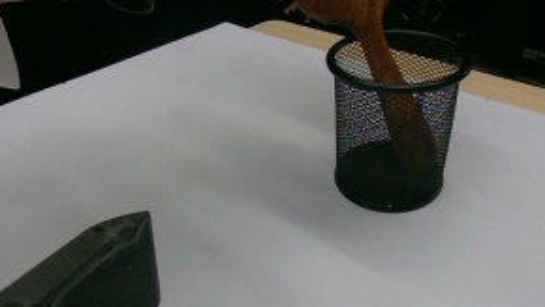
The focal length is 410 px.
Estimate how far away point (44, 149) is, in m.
0.368
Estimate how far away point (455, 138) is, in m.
0.356
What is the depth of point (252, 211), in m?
0.297
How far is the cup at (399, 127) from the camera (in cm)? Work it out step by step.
Actual span ≈ 12.5 cm
Edges: (399, 31), (399, 211)
Span in pixels = 211 − 31 = 180 px
Distance from the camera = focal length × actual span / span in pixels = 410 × 12.5 / 180 = 28.5 cm
